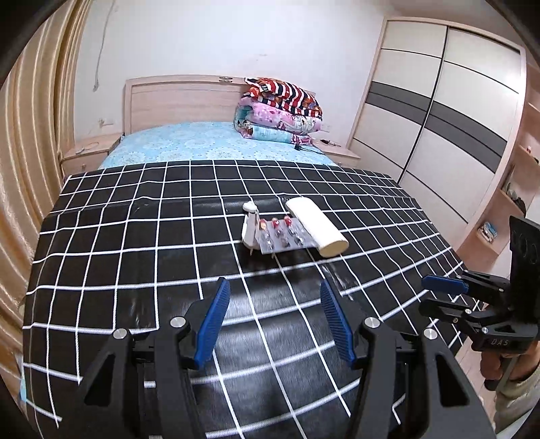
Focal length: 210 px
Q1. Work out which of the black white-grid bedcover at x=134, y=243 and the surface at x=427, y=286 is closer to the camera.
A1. the surface at x=427, y=286

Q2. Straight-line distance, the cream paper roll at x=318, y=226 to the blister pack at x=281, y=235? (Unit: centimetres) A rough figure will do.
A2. 6 cm

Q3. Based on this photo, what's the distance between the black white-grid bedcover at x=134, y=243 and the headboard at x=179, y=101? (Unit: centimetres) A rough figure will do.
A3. 174 cm

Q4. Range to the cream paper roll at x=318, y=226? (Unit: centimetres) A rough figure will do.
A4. 27 cm

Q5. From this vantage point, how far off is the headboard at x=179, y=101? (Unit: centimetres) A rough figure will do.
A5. 138 cm

